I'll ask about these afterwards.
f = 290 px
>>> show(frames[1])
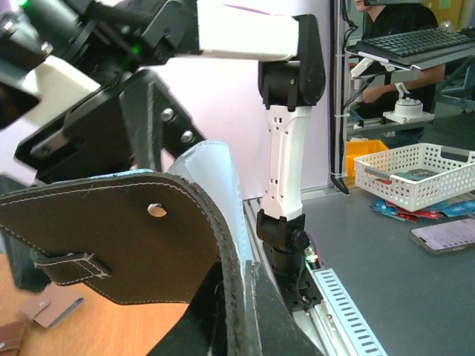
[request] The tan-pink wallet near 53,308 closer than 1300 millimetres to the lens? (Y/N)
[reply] Y
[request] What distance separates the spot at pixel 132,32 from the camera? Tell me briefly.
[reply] Roughly 242 millimetres from the viewpoint.
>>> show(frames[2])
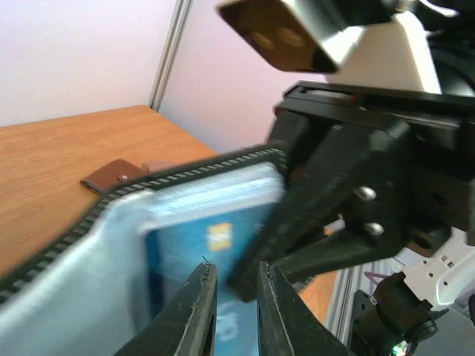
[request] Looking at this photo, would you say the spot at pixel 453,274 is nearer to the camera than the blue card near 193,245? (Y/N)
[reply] N
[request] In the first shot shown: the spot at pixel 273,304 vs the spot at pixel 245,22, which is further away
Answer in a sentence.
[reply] That's the spot at pixel 245,22.
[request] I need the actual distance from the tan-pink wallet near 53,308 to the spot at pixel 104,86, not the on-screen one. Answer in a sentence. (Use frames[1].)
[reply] It's about 559 millimetres.
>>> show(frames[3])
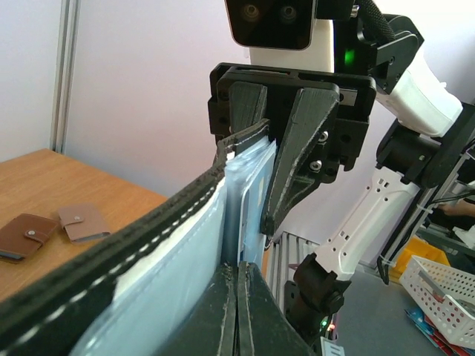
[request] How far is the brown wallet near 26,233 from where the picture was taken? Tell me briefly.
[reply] About 514 millimetres from the camera.
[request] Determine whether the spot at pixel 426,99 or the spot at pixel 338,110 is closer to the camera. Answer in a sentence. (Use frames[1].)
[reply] The spot at pixel 338,110 is in front.
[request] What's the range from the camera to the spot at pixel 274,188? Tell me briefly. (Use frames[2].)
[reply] Somewhere near 117 millimetres.
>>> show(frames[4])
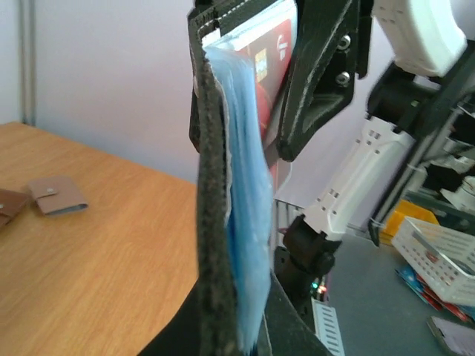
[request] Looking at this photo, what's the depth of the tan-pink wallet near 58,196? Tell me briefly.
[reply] Depth: 549 millimetres.
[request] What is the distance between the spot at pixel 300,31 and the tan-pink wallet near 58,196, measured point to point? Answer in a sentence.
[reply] The distance is about 567 millimetres.
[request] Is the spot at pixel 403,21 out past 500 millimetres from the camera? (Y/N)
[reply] N
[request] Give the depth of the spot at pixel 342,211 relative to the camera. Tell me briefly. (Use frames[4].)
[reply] Depth: 441 millimetres.
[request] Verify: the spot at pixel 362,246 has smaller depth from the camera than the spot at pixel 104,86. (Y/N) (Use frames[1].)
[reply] N
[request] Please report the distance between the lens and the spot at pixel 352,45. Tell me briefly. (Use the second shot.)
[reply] Around 101 millimetres.
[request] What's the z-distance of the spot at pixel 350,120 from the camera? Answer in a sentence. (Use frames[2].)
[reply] That's 115 millimetres.
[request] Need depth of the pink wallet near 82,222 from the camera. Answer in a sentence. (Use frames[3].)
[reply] It's roughly 588 millimetres from the lens.
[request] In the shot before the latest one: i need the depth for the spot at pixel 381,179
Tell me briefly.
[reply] Depth: 463 millimetres.
